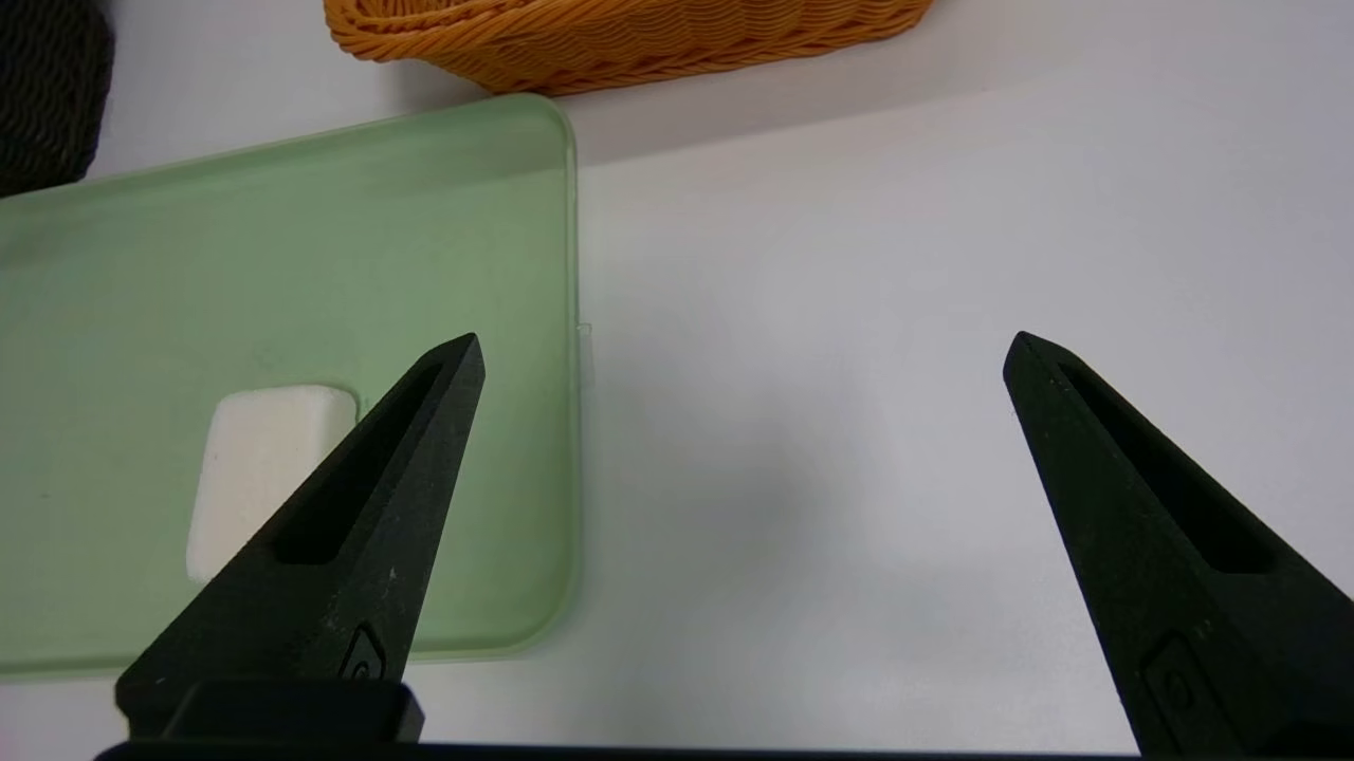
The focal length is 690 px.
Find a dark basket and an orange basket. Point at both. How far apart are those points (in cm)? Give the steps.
Dark basket: at (63, 59), depth ≈ 40.4 cm
Orange basket: at (547, 45), depth ≈ 30.5 cm
Offset in the image plane ≈ 30.9 cm
Depth offset = 40.4 - 30.5 = 9.9 cm
Distance = √(offset in the image plane² + depth offset²) = √(30.9² + 9.9²) = 32.4 cm
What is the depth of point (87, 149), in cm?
41.4
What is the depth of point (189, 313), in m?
0.365
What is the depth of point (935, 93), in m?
0.319
